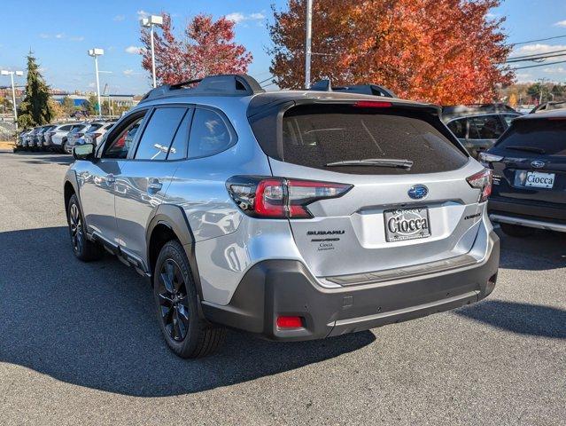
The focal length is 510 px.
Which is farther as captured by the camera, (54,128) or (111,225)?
(54,128)

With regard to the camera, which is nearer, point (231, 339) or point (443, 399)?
point (443, 399)

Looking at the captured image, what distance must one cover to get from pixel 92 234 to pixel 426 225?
3.56 metres

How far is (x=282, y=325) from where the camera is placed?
269cm

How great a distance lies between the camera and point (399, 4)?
563 inches

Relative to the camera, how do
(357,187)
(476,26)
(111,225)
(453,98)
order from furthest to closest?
(476,26)
(453,98)
(111,225)
(357,187)

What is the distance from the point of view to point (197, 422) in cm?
272

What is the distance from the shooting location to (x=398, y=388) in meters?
3.05

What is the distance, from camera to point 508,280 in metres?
5.08

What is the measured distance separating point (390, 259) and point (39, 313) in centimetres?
300

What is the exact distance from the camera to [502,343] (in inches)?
144

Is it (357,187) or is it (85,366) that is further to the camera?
(85,366)

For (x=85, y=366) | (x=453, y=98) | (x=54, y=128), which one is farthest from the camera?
(x=54, y=128)

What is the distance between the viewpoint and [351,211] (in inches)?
107

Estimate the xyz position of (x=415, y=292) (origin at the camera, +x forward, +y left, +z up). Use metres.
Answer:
(2.89, -0.75, -0.45)

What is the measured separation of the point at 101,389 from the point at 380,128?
230 centimetres

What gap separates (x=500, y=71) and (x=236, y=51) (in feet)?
45.4

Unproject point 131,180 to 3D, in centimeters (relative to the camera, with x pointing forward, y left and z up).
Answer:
(404, 120, 26)

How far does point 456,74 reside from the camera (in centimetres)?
1552

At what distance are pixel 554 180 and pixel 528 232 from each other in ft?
5.89

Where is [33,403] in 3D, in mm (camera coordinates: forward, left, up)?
(2910, 1423, -1082)

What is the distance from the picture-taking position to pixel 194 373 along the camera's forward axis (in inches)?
127

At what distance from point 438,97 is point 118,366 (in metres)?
14.2
